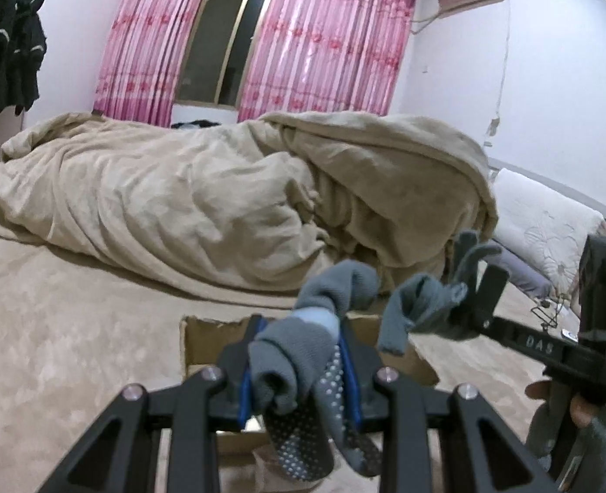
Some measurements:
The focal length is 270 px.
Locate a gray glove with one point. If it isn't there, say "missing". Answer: (421, 312)
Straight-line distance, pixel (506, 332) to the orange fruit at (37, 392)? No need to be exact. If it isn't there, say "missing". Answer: missing
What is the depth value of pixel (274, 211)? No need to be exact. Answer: Roughly 37 cm from the viewpoint.
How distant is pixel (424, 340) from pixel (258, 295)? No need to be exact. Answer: Just about 30 cm.
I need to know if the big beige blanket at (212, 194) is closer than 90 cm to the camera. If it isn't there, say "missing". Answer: yep
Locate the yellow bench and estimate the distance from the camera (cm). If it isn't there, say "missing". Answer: missing
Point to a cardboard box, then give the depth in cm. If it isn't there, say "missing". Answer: (195, 347), 25 cm
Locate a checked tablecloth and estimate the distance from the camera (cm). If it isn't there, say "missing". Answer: missing
